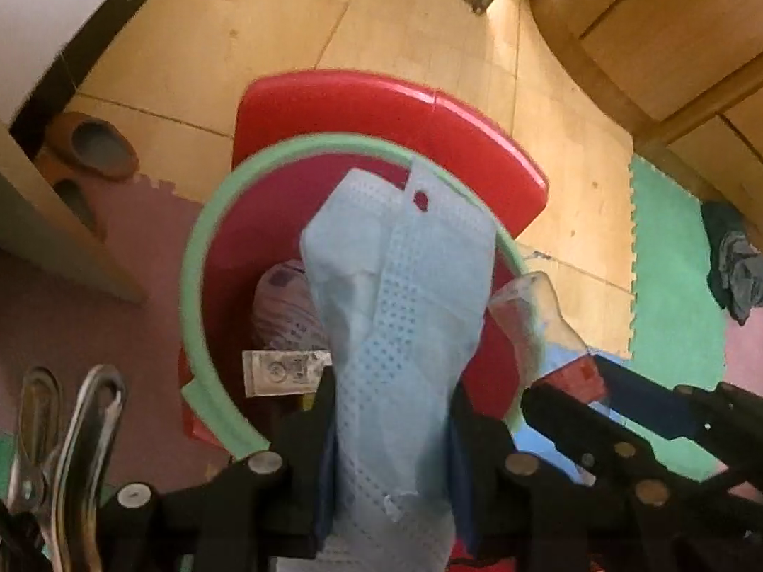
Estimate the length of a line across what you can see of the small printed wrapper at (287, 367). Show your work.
Real size ≈ 3.6 cm
Endpoints: (287, 351), (287, 396)
Apparent size = 396 − 351 = 45 px
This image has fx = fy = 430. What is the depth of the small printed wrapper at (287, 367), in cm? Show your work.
Distance = focal length × real size / apparent size = 430 × 3.6 / 45 = 34.4 cm
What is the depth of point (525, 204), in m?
0.38
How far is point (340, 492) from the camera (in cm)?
8.7
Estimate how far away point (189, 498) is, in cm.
7.0
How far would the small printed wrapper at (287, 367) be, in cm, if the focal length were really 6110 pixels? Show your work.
Distance = focal length × real size / apparent size = 6110 × 3.6 / 45 = 488.8 cm
